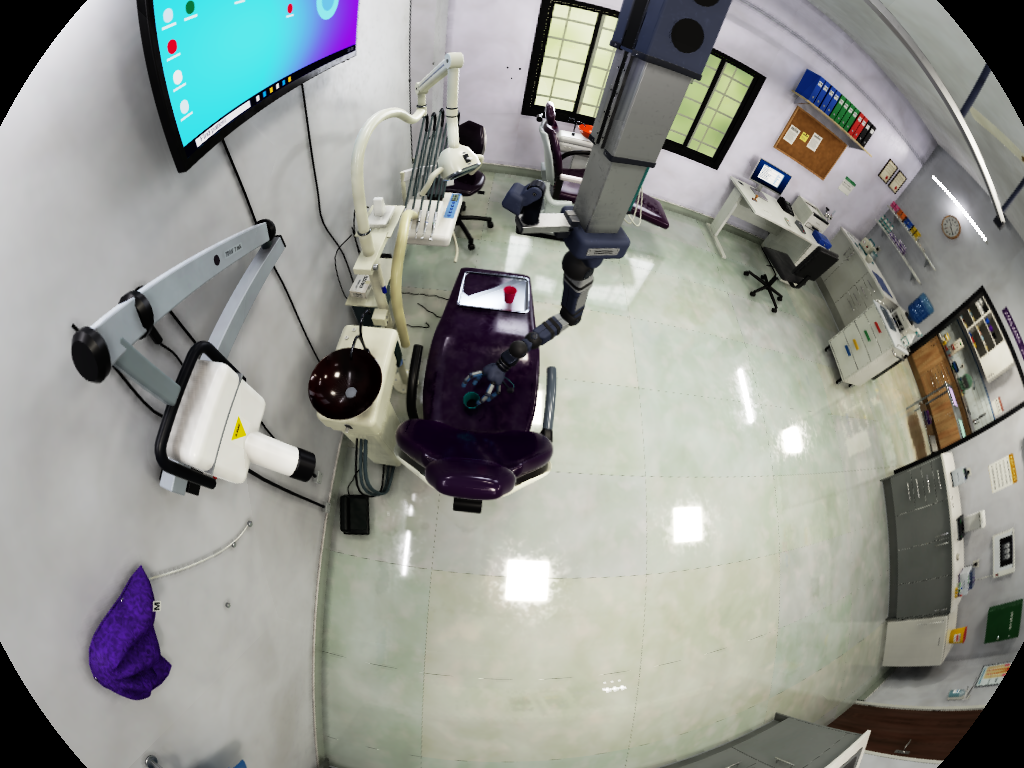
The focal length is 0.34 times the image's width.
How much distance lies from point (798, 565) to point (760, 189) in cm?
370.6

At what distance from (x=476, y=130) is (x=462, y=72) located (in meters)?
1.008

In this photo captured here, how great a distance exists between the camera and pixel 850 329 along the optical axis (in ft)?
7.845

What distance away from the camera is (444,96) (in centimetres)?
240.0

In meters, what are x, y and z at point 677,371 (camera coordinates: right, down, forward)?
(1.210, -0.091, 2.327)

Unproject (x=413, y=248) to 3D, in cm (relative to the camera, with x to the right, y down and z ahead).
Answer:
(-78.3, -107.7, 252.8)

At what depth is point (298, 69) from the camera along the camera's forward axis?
0.532 m

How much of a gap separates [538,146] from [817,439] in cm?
388.7

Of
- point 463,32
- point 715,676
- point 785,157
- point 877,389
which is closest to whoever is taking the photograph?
point 715,676

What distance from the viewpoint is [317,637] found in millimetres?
1238

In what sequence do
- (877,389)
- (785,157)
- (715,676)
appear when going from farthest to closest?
1. (877,389)
2. (785,157)
3. (715,676)

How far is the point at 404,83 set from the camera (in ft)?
4.878

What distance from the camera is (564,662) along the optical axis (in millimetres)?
1412

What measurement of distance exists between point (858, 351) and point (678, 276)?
223.3 centimetres

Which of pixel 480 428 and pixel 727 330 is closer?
pixel 480 428

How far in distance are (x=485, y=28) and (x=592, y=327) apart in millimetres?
2756

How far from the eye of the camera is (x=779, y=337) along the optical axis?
272.8cm

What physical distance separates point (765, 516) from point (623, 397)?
1433 millimetres

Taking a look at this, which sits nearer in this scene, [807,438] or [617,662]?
[617,662]

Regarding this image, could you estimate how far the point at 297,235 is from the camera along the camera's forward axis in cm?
100.2

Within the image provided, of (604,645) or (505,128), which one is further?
(505,128)

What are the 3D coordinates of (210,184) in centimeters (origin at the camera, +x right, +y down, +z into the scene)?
(-73.9, -48.9, 51.2)

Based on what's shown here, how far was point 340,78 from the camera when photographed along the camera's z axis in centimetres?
87.0
